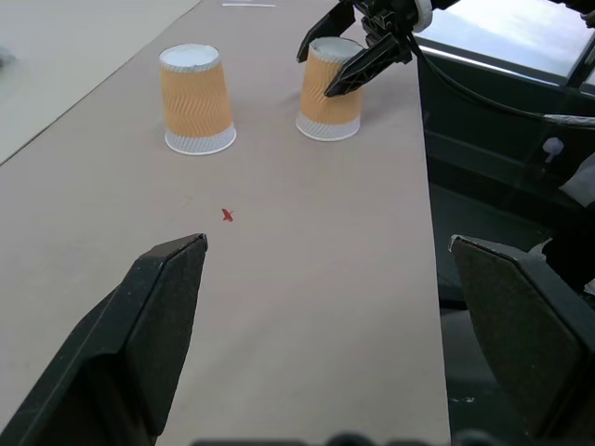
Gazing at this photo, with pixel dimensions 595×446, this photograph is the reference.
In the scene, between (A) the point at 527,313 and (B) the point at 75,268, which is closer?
(A) the point at 527,313

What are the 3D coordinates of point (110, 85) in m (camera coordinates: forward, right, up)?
(0.415, -0.213, 0.158)

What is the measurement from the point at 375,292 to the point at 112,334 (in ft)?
0.710

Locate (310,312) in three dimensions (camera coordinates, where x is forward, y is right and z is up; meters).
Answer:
(0.241, 0.009, -0.058)

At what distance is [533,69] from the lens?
3.342 feet

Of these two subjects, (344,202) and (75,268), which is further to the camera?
(344,202)

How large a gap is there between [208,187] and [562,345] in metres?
0.286

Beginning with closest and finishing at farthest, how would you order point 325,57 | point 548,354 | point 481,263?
point 548,354, point 481,263, point 325,57

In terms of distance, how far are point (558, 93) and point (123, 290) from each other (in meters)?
1.173

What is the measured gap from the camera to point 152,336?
0.066 metres

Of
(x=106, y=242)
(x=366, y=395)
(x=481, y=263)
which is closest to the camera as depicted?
(x=481, y=263)

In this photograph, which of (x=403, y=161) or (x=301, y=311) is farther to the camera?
(x=403, y=161)

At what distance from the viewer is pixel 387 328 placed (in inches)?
9.38

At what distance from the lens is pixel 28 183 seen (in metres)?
0.300

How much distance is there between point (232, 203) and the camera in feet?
0.997

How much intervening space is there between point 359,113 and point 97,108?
274 millimetres

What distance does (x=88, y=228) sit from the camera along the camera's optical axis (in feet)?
0.897

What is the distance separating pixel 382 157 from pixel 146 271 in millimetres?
320

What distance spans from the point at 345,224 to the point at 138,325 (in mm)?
246

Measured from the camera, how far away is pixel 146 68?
0.450 m

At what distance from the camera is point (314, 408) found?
20.0 centimetres

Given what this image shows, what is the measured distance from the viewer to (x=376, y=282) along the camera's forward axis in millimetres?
263

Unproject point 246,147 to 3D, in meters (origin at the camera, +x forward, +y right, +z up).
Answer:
(0.357, -0.049, 0.075)
